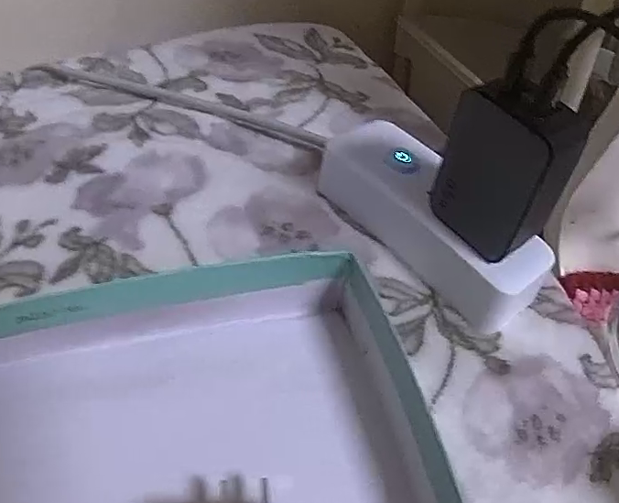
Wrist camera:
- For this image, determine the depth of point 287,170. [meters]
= 0.302
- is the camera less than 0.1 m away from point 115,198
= No
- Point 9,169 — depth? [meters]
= 0.283
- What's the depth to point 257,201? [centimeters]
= 28.1
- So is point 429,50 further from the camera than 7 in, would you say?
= Yes
